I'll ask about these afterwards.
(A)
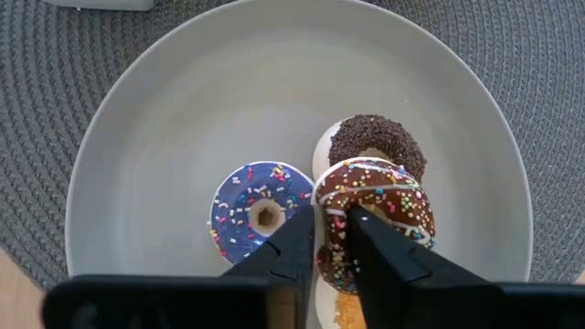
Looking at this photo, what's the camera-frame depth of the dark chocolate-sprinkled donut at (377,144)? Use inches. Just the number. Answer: 5.0
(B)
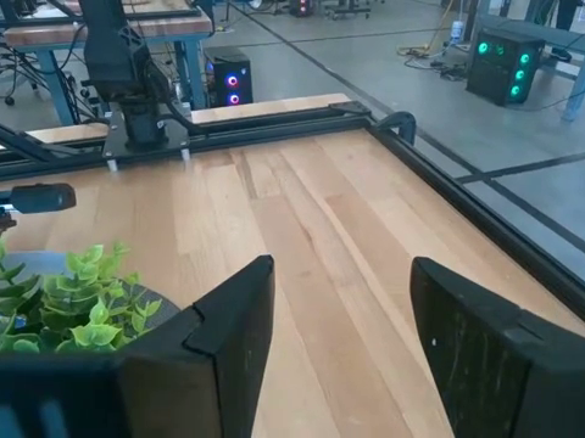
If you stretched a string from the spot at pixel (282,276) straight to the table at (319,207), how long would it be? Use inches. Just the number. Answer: 5.2
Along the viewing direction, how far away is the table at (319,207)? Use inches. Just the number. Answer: 19.7
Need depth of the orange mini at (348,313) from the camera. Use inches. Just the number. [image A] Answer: 4.3
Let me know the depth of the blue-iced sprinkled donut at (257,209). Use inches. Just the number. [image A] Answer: 4.9
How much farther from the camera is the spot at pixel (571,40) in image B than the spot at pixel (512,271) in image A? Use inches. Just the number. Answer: 110.2
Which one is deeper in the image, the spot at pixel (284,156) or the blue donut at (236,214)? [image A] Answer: spot at pixel (284,156)
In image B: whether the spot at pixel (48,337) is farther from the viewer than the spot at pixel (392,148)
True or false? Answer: False.
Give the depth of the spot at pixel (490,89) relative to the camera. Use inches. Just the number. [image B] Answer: 132.0
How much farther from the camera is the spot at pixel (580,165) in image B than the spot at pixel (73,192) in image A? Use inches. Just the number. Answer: 90.7
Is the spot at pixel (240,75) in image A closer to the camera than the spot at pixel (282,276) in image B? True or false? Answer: True.
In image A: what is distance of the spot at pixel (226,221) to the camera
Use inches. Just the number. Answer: 4.7
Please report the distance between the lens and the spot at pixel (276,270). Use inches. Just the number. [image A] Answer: 2.4
